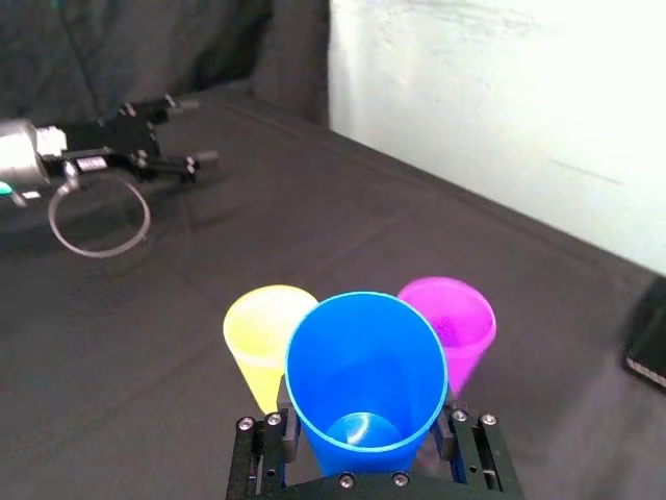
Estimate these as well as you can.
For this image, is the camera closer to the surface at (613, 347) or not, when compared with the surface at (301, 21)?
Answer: Yes
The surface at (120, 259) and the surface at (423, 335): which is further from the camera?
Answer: The surface at (120, 259)
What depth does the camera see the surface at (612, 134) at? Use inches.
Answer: 24 inches
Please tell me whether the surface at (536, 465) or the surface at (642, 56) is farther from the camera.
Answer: The surface at (642, 56)
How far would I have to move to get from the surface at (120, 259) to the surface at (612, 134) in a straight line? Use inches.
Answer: 28 inches
